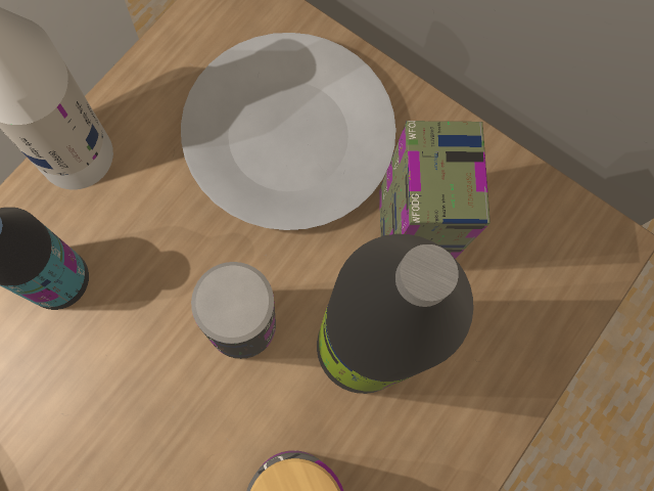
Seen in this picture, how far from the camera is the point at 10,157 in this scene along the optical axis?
3.671 ft

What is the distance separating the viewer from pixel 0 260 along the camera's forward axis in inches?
19.64

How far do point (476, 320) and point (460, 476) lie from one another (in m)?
0.14

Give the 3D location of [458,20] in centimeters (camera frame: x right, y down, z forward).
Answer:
(14.4, -24.7, 74.8)

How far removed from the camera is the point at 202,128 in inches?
26.89

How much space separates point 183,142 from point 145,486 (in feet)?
1.08

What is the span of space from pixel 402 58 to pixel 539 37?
22.1 cm

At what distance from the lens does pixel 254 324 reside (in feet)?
1.72

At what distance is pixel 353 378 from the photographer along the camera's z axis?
1.733 ft

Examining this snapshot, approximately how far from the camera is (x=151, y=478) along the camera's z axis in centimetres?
60.3

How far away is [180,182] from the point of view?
681 mm

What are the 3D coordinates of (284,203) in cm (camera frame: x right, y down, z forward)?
(-4.3, -4.3, 67.2)

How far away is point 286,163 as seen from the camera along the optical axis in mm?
689

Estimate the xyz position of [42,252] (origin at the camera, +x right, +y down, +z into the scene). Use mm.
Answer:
(-227, 5, 525)

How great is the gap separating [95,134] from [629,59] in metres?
0.51

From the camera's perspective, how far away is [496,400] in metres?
0.64
